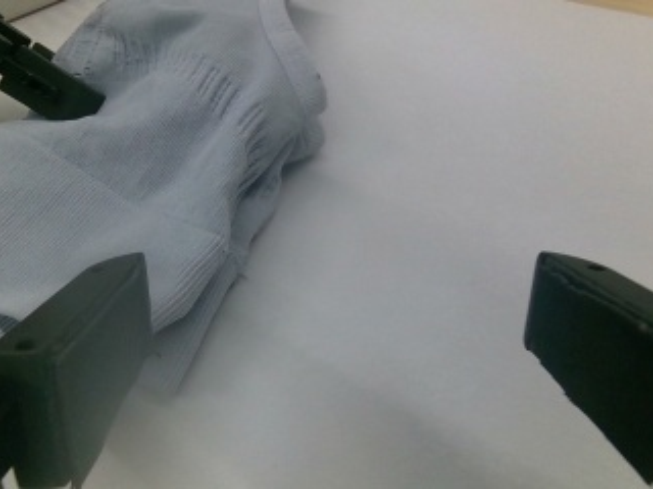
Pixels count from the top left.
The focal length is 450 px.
What's the depth to the point at 449,365? No need to be exact. Use a full sentence.
Answer: The point at 449,365 appears at a camera distance of 154 millimetres.
What distance separates the point at 358,164 from the camera? No need to be exact. Use a full sentence.
Answer: The point at 358,164 lies at roughly 219 millimetres from the camera.
What's nearer the camera in this picture, the point at 611,329 or the point at 196,127? Use a full sentence.
Answer: From the camera's viewpoint, the closer of the point at 611,329 and the point at 196,127 is the point at 611,329.
Depth-wise, which is further back, the point at 68,196 or the point at 570,453? Use a full sentence.
Answer: Between the point at 570,453 and the point at 68,196, the one that lies farther from the camera is the point at 68,196.
distance camera the point at 137,80
No need to be exact. Use a full sentence.
Answer: The point at 137,80 lies at roughly 203 millimetres from the camera.
